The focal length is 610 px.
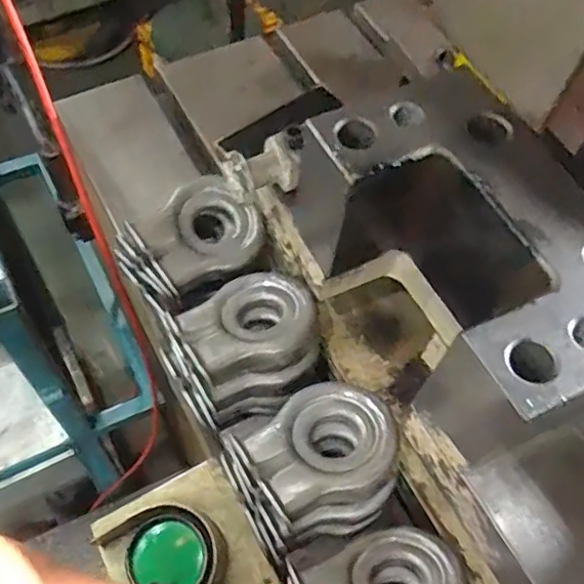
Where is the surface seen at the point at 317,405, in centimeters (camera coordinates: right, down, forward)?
(2.0, 9.3, 49.2)

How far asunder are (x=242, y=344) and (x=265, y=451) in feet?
0.312

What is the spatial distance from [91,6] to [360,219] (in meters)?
2.162

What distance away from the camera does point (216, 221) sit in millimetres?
623

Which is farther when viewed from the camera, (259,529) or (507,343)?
(259,529)

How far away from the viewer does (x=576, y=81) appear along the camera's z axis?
0.233 metres

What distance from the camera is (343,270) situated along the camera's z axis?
0.500 m

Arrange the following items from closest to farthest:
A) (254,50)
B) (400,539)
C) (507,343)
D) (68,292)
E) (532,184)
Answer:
(507,343)
(532,184)
(400,539)
(254,50)
(68,292)

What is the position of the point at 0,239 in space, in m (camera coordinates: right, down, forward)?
(-0.645, -0.114, 1.328)

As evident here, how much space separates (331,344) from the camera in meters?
0.562

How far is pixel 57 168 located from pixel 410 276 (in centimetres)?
48.4

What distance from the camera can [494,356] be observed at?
340 millimetres

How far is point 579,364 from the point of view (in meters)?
0.344

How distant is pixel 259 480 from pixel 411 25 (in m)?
0.570

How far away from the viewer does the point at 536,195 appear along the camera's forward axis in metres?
0.409

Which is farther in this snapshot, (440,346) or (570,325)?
(440,346)

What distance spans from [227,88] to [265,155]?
32.9cm

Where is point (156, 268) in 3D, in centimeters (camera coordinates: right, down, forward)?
(-12.5, -1.9, 55.8)

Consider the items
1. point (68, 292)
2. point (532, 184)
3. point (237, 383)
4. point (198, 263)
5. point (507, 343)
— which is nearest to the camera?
point (507, 343)

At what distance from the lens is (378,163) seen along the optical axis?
413 millimetres

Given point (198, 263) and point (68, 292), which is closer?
point (198, 263)

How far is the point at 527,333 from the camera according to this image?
35.1cm

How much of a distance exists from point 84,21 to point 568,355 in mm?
2337
